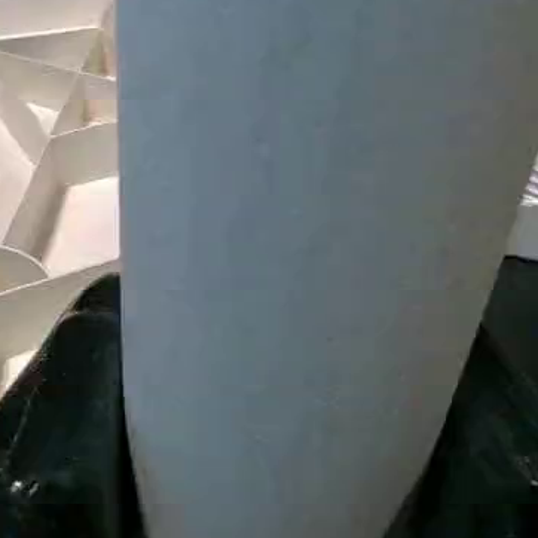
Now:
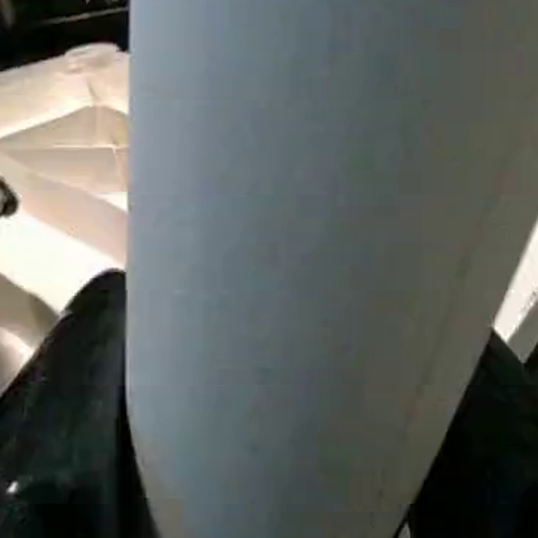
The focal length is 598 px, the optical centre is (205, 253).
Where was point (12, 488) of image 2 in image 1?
on the gripper
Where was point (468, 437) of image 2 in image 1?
on the gripper
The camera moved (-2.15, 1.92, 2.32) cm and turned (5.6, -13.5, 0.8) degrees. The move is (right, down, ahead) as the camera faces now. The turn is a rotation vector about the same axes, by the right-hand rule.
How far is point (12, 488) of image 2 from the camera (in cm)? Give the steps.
Same point in image 1: it moves with the camera, so can't triangulate
Depth ≈ 5.6 cm
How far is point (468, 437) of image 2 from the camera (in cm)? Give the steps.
Same point in image 1: it moves with the camera, so can't triangulate
Depth ≈ 6.5 cm
